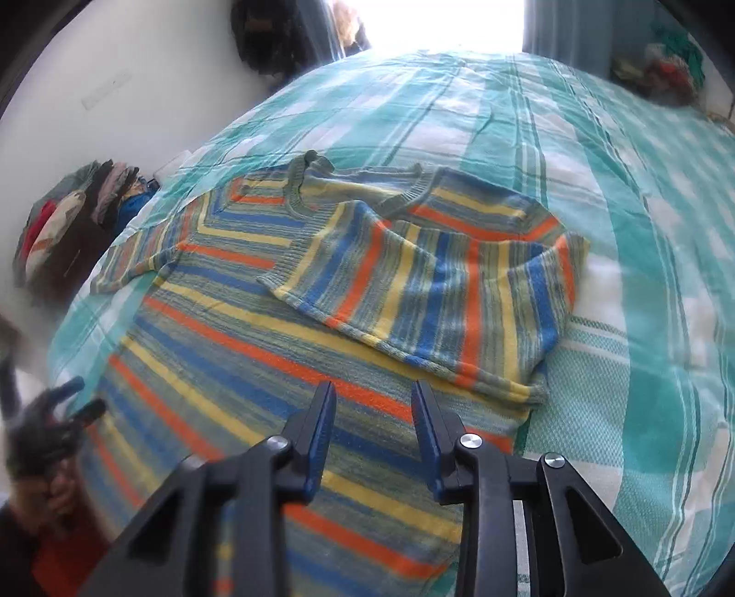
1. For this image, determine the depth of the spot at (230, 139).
Roughly 0.465 m
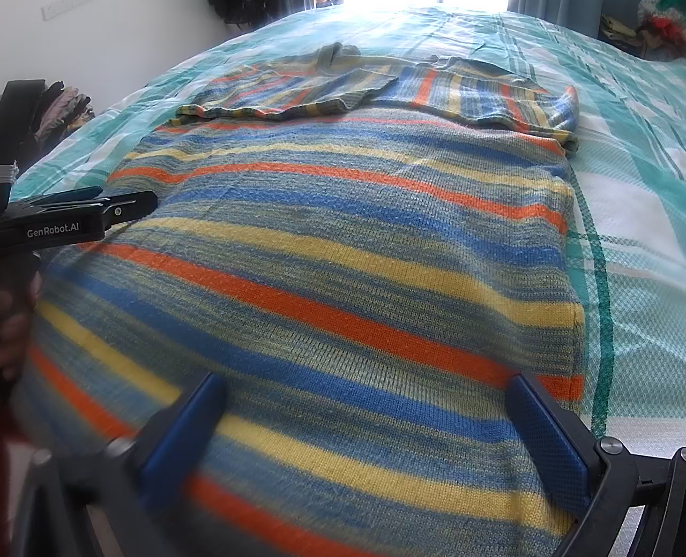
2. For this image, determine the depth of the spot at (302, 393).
Roughly 0.095 m
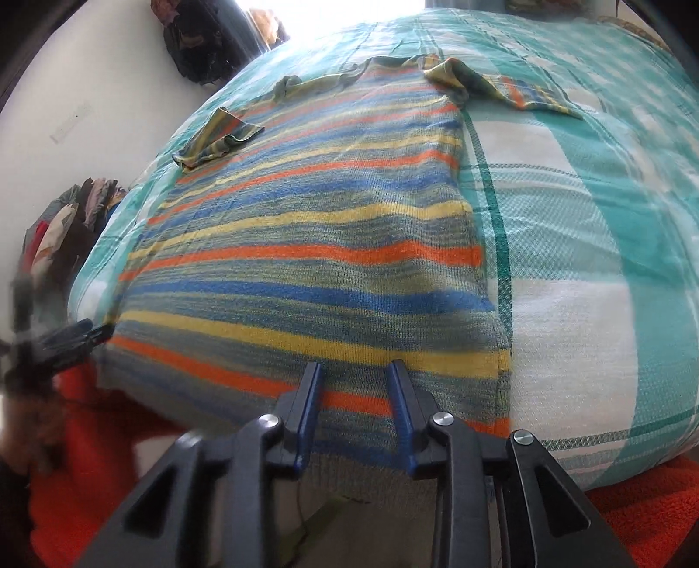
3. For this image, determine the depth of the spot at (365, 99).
Roughly 0.233 m
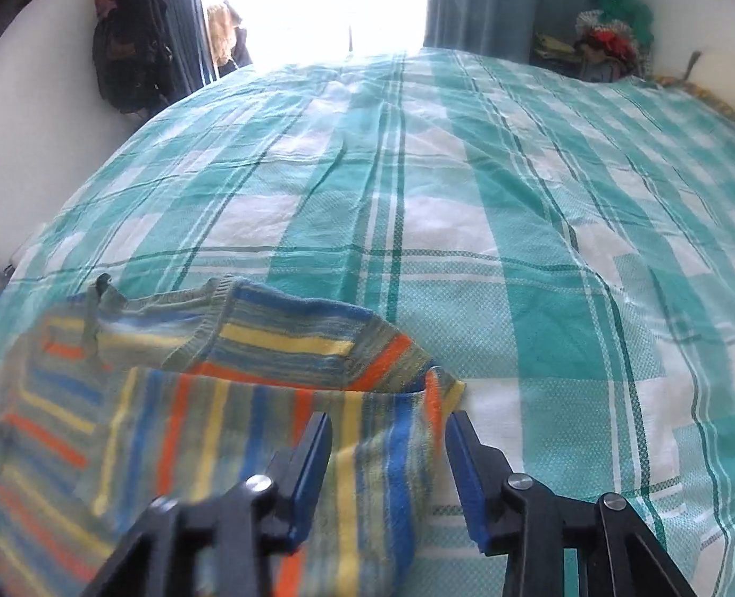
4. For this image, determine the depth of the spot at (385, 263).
Roughly 0.227 m
